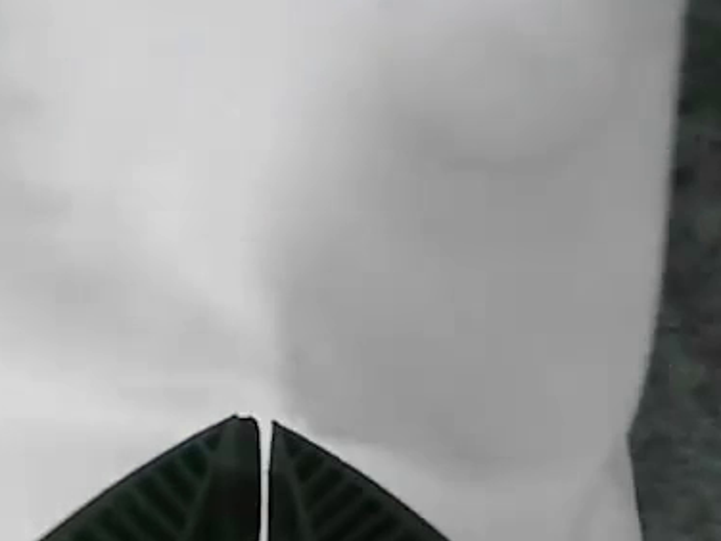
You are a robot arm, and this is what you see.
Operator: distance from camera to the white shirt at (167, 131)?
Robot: 12.1 cm.
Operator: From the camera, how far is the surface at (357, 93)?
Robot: 11.5 cm.
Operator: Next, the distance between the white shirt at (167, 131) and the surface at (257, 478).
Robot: 5.1 cm.
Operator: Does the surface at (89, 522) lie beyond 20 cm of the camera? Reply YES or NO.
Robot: NO.
